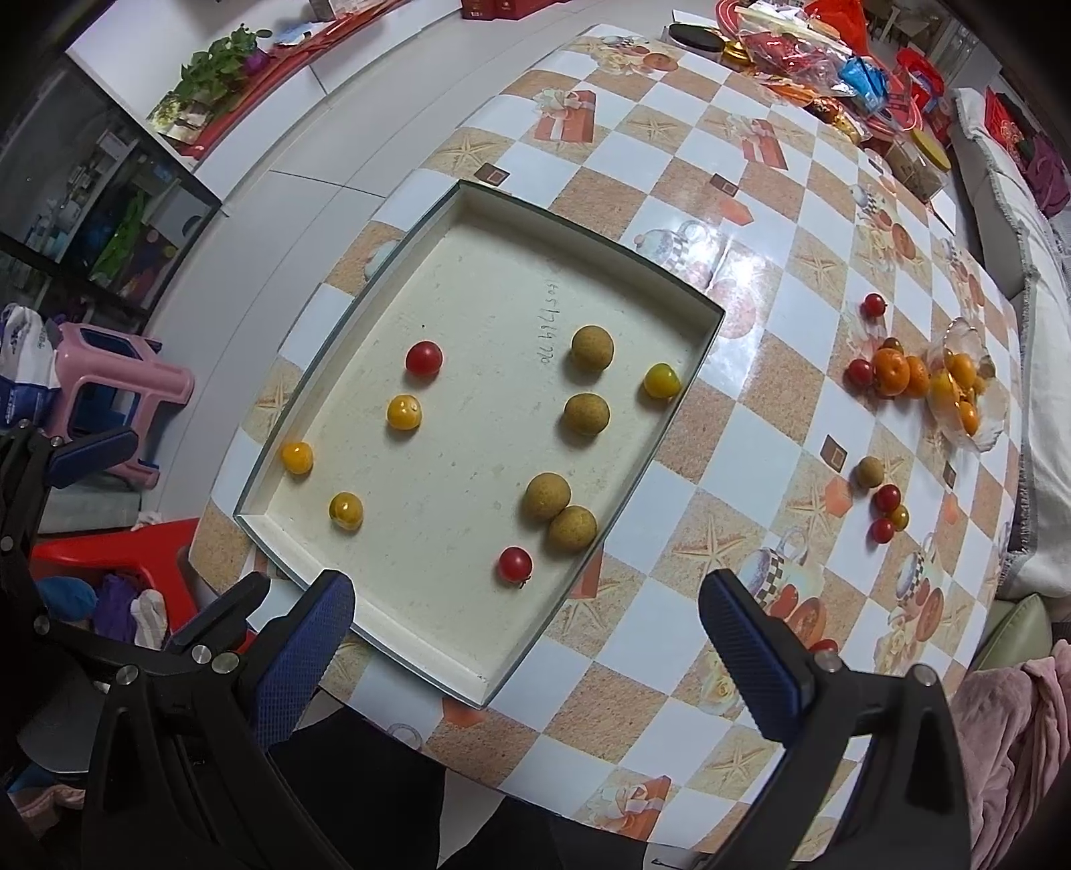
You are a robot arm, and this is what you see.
object width the tan round fruit at pixel (x=548, y=494) - 2.5 cm
the red cherry tomato at pixel (x=426, y=357) distance to camera - 24.9 cm
the tray z distance from camera - 27.2 cm
